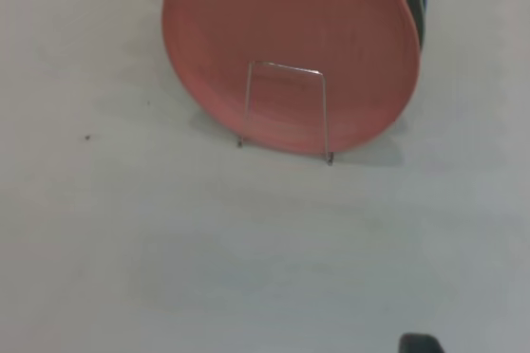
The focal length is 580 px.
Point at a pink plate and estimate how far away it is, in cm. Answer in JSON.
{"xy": [359, 42], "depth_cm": 46.9}
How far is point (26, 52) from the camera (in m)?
0.586
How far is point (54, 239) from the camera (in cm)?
47.9
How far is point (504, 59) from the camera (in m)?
0.605
